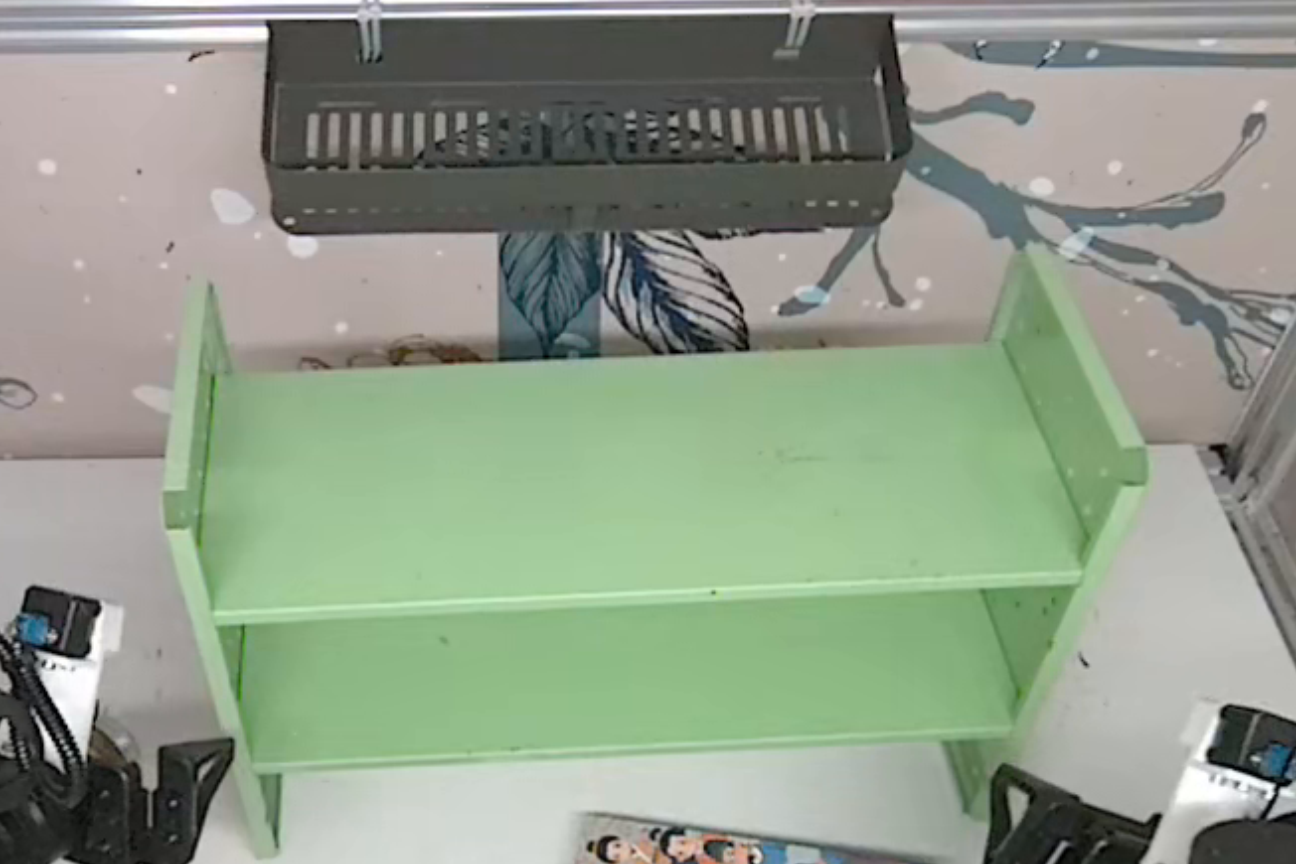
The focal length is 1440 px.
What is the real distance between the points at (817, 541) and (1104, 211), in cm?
47.7
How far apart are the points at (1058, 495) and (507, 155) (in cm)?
47.1
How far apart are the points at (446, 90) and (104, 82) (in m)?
0.25
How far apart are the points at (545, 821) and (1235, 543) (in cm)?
63.2
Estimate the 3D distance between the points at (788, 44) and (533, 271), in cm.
27.2
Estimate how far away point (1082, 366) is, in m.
0.78
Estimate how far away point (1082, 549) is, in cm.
79.6
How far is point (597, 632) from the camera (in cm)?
95.3
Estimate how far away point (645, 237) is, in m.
1.11
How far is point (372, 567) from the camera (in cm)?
79.9
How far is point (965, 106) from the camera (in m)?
1.02
